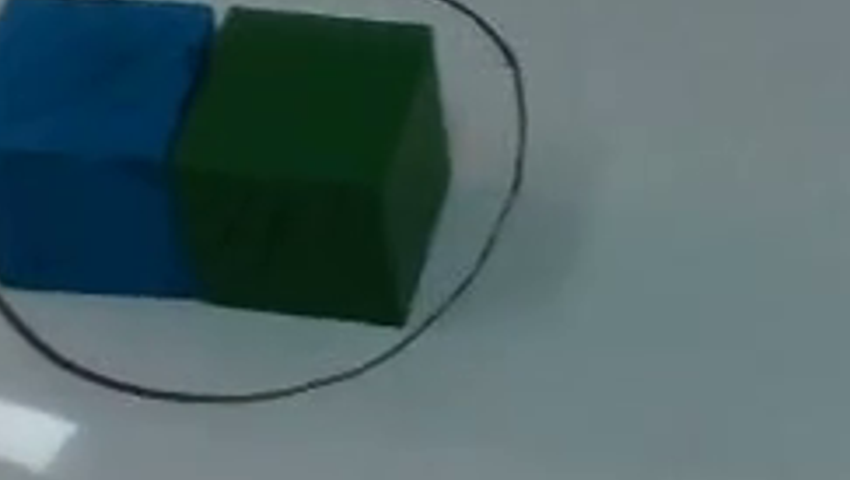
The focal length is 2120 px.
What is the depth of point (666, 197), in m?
0.515
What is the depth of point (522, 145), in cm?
52.9
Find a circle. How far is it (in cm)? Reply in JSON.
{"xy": [40, 341], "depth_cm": 49.5}
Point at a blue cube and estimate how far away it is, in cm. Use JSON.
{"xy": [78, 89], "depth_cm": 47.3}
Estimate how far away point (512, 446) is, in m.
0.469
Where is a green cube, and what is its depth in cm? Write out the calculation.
Position in the image: (313, 141)
Endpoints: (294, 314), (327, 18)
Size in pixels = √((327 − 294)² + (314 − 18)²) = 298 px
Physical size ≈ 6.8 cm
Depth = focal length × physical size ÷ size in pixels = 2120 × 6.8 ÷ 298 = 48.4 cm
